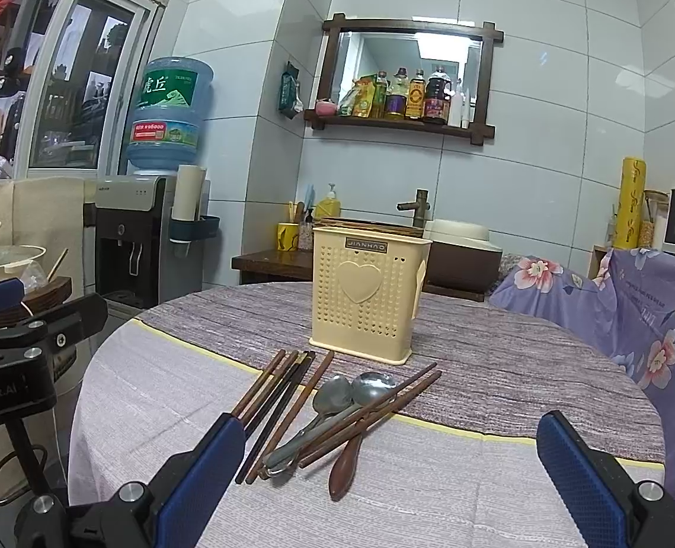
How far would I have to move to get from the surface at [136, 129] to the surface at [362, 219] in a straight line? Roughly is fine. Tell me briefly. Straight line: 954 mm.
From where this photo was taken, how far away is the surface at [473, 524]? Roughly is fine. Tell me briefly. 180 mm, roughly.
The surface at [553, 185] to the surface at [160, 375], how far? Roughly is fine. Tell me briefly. I get 1461 mm.
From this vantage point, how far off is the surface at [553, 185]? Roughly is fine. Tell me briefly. Somewhere near 1252 mm.
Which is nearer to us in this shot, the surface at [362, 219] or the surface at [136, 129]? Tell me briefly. The surface at [136, 129] is the nearer one.
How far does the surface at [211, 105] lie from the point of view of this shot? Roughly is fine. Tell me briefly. It's about 1191 mm away.
